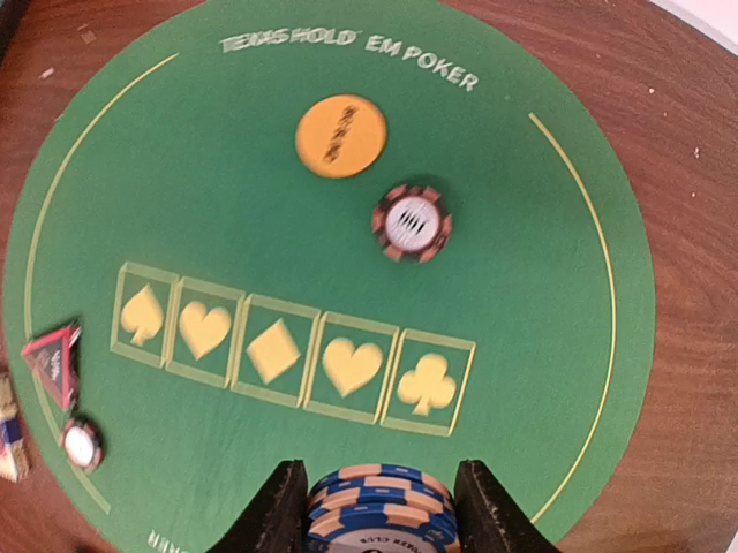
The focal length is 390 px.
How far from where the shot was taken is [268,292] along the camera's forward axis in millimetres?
216

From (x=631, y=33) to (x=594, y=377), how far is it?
0.258 m

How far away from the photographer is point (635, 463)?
0.724ft

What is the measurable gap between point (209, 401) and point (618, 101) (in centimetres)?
33.5

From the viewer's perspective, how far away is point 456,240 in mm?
216

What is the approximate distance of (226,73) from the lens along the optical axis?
0.702 ft

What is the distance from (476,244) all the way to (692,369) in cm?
20.1

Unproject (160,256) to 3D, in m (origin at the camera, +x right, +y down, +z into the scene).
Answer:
(-0.131, -0.011, 0.215)

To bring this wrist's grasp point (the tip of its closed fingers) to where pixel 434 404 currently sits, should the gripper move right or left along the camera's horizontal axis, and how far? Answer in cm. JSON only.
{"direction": "right", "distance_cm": 3.3}

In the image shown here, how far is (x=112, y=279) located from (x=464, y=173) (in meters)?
0.230

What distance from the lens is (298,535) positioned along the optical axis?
0.077 metres

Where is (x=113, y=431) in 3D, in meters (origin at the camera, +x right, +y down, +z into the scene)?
(-0.184, 0.111, 0.217)

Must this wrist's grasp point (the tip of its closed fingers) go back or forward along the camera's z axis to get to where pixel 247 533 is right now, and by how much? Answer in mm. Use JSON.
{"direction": "back", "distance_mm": 32}

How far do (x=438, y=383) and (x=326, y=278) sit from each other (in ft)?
0.287

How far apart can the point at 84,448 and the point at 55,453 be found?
5.3 centimetres

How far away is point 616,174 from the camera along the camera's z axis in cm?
21.6

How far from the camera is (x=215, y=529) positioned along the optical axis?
21.9cm

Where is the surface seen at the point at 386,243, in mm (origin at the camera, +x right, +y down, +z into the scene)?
(6, -16, 204)

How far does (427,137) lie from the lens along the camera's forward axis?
215 millimetres

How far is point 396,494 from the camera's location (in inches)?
3.04

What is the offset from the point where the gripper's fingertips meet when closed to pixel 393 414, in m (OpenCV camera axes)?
(0.009, 0.027, 0.125)

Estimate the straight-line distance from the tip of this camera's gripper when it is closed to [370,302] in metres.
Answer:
0.130
